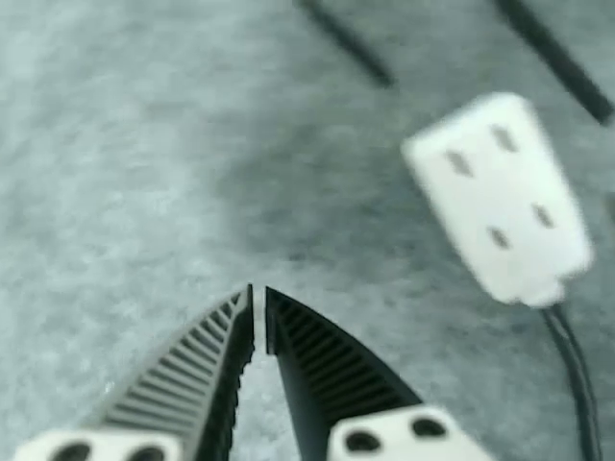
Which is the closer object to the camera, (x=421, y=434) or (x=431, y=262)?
(x=421, y=434)

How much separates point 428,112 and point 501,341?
7.3 centimetres

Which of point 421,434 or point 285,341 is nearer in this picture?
point 421,434

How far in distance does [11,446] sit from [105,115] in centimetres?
13.0

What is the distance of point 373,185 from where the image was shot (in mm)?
131

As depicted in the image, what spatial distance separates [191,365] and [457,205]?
0.246ft

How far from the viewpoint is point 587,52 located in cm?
11.9

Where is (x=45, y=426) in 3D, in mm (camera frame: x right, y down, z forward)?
(-96, 72, 159)

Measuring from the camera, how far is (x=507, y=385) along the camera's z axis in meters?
0.137

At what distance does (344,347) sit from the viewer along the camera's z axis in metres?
0.095

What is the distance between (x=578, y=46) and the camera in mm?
119

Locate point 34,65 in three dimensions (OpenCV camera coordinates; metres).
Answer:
(-0.086, -0.053, 0.137)

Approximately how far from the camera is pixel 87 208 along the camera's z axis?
14.3cm

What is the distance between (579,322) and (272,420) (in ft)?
0.335

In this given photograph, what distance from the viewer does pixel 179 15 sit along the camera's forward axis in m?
0.129

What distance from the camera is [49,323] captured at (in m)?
0.152

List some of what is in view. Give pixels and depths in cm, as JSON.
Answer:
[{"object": "slotted socket block", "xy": [500, 197], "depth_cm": 10.9}]

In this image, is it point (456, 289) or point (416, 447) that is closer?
point (416, 447)
